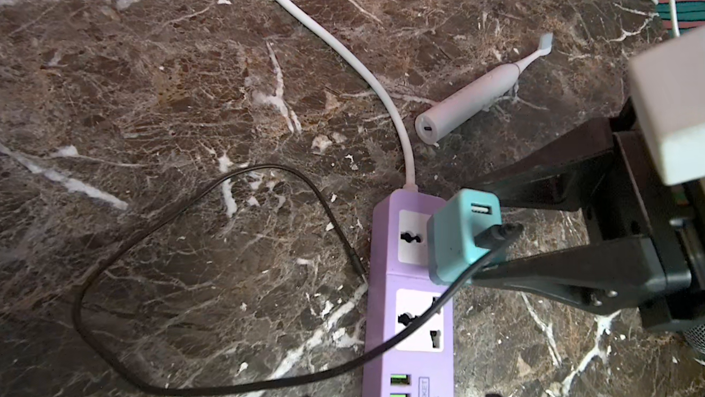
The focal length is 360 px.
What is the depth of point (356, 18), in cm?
31.4
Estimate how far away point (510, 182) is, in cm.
19.4
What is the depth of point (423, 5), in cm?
35.3
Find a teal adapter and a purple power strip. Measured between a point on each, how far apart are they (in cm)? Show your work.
Teal adapter: at (469, 213), depth ≈ 18.4 cm
Purple power strip: at (408, 381), depth ≈ 21.1 cm
Offset in the image plane ≈ 9.7 cm
Depth offset = 21.1 - 18.4 = 2.7 cm
Distance = √(offset in the image plane² + depth offset²) = √(9.7² + 2.7²) = 10.1 cm
